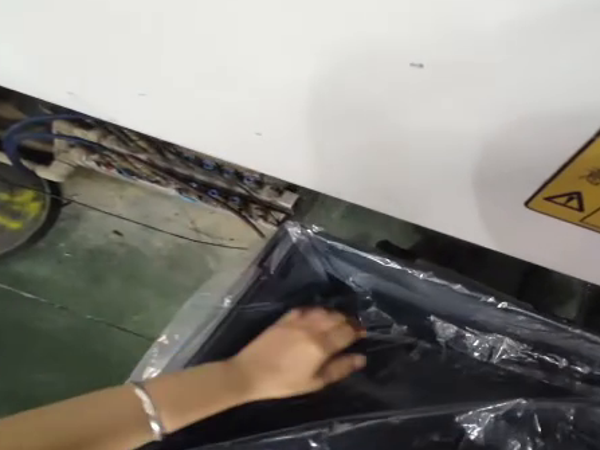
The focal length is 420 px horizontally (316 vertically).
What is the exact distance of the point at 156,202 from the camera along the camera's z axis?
1343mm

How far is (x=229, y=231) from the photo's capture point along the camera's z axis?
4.152 ft

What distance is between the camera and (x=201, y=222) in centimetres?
128.4

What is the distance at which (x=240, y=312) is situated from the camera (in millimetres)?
454

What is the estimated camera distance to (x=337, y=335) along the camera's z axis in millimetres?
392

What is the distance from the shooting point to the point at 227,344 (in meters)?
0.452

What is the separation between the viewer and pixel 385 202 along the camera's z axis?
241 mm

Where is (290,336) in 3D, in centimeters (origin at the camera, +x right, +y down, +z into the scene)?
(-0.8, 13.7, 38.9)

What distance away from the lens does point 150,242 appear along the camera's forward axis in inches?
50.06

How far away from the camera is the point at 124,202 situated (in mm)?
1351

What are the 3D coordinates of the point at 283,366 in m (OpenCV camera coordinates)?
(-0.015, 0.163, 0.362)
